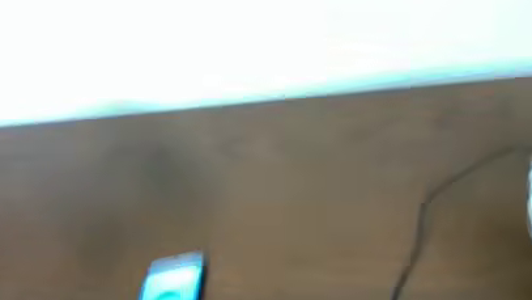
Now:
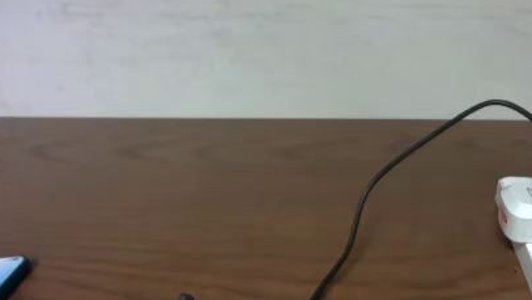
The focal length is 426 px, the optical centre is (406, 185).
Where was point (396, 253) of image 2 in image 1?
[450, 244]
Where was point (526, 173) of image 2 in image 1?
out of view
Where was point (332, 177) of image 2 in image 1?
[393, 165]
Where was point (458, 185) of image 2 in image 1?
[496, 167]
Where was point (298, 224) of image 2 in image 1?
[374, 219]
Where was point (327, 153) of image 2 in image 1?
[385, 136]
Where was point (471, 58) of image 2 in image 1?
[508, 25]
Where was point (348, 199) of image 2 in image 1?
[408, 190]
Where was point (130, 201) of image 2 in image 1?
[246, 202]
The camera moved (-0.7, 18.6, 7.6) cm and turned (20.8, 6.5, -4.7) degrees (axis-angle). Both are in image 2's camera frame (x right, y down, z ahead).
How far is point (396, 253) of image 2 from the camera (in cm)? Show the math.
In image 1: (450, 244)
Lens distortion: small
Without the rotation = (450, 244) rotated by (-20.8, -6.5, 4.7) degrees = (391, 419)
Parallax in y = 419 − 253 = 166 px
Pixels from centre = 419 − 185 = 234 px
Depth = (focal length × move down − pixels from centre × move ahead) ÷ parallax = (426 × 18.6 − 234 × 7.6) ÷ 166 = (7923.6 − 1778.4) ÷ 166 = 6145.2 ÷ 166 = 37.0 cm
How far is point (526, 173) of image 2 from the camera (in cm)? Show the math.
In image 1: out of view, so can't triangulate
Depth by eye ≈ 48.8 cm
